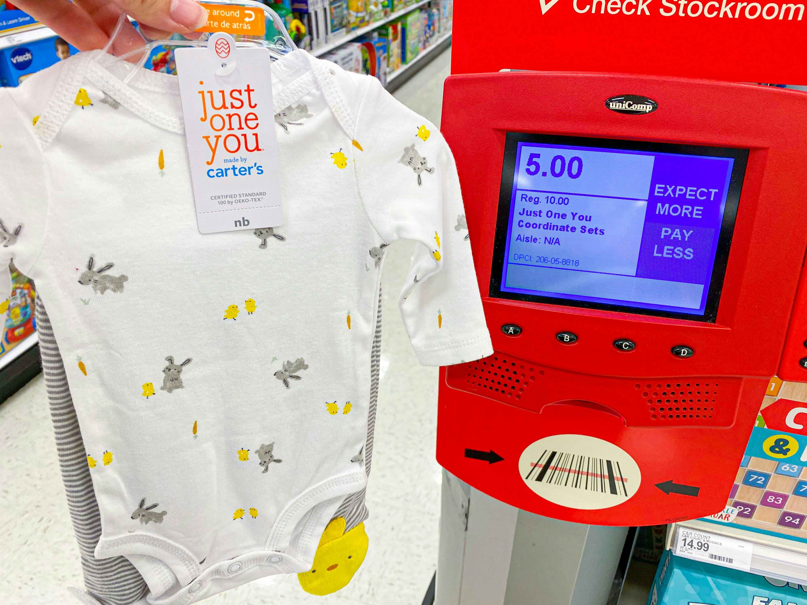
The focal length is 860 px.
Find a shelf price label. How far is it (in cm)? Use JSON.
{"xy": [713, 549], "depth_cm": 59.4}
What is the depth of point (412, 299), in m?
0.55
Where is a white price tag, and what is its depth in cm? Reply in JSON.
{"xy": [230, 135], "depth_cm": 46.7}
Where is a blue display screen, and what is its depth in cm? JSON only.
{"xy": [617, 225], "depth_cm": 47.4}
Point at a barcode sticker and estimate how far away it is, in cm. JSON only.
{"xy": [579, 471], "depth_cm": 51.9}
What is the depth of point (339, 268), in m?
0.51
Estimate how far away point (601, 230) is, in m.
0.48
